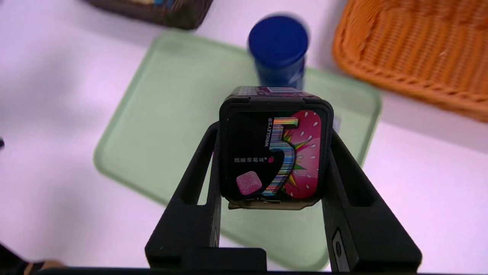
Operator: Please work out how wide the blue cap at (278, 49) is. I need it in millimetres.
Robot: approx. 46 millimetres
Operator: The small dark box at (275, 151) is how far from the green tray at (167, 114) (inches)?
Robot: approx. 13.0 inches
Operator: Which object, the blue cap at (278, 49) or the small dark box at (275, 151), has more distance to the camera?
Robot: the blue cap
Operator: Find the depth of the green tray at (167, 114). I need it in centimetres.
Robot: approx. 39.8 centimetres
